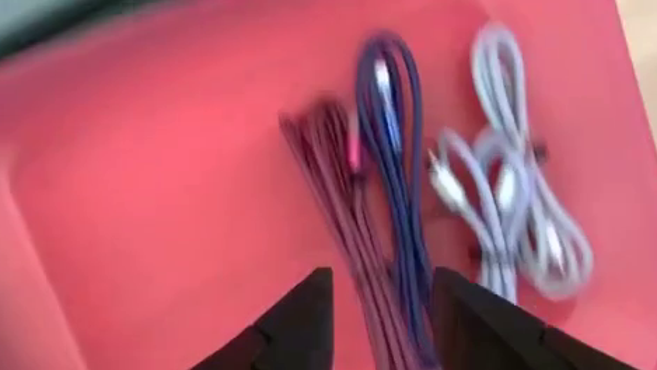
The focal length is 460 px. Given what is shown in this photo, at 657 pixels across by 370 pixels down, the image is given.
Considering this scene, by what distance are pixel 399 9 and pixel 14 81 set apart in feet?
0.56

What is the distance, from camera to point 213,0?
0.20 metres

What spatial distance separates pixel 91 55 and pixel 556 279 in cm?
23.4

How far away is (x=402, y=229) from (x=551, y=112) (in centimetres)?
8.9

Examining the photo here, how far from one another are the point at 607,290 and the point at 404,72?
144mm

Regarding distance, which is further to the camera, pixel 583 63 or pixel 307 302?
pixel 583 63

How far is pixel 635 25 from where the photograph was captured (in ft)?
0.69

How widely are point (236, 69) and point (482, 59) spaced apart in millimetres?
110

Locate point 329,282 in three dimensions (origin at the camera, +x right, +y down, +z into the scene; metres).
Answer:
(0.000, 0.021, 0.096)

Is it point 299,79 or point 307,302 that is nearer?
point 307,302

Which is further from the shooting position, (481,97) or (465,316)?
(481,97)

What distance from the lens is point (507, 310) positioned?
80mm

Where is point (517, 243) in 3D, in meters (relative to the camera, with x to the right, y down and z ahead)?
(0.085, 0.026, 0.201)

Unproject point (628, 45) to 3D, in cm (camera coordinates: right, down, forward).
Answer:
(14.0, -6.5, 20.9)

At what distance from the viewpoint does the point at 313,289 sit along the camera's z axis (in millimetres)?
91

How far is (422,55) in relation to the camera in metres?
0.21

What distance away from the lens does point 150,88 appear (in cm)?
20.9

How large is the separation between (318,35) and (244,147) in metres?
0.06

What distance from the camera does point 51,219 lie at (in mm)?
212

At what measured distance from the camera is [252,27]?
207 millimetres

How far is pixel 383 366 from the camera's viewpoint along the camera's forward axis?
0.21 m
